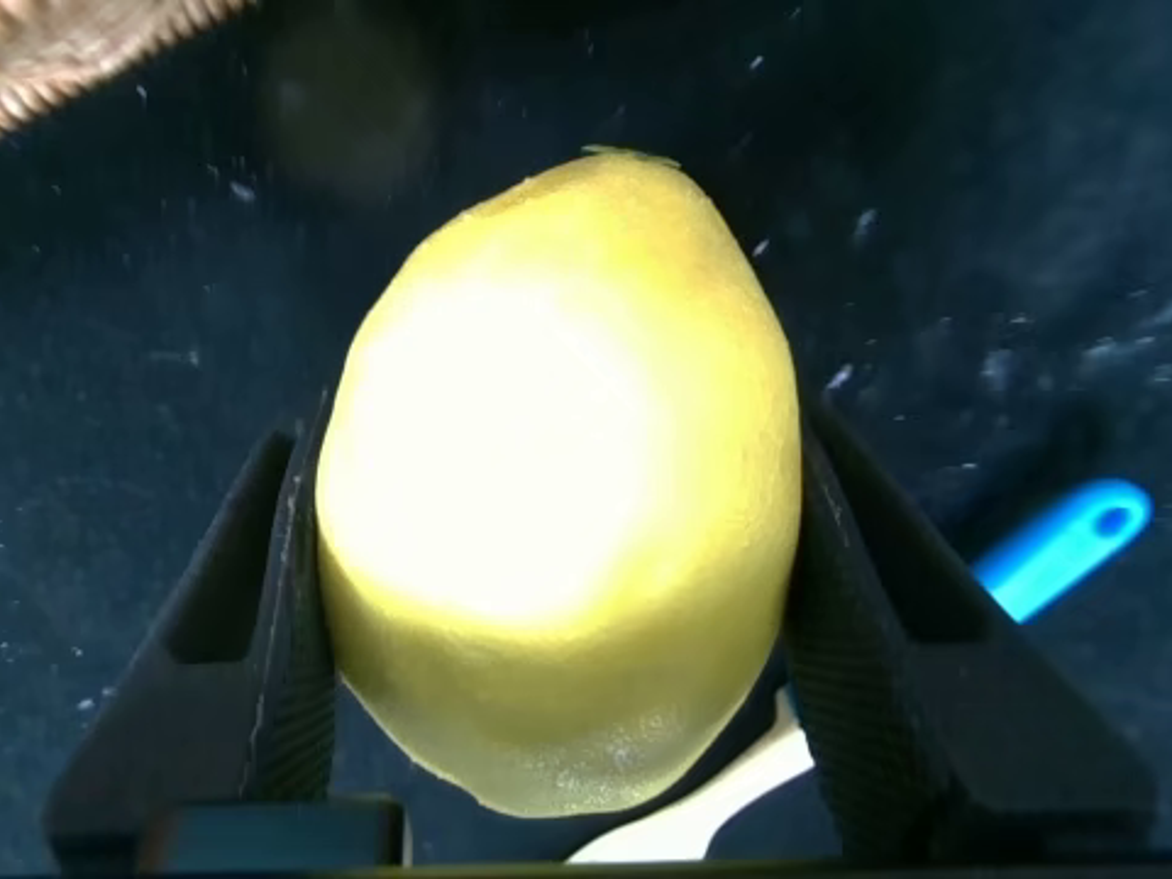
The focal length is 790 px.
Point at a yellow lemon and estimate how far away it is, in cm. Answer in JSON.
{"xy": [557, 465], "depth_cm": 8.4}
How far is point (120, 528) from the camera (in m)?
0.155
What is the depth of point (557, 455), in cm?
8.5
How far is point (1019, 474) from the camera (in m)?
0.152
